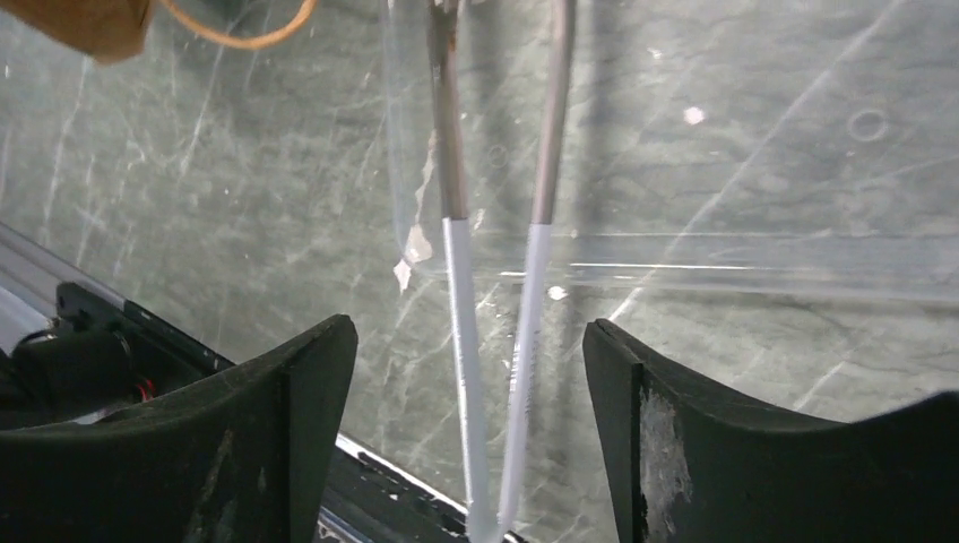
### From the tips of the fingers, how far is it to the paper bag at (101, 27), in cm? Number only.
24.4

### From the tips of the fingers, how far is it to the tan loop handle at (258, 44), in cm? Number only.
24.4

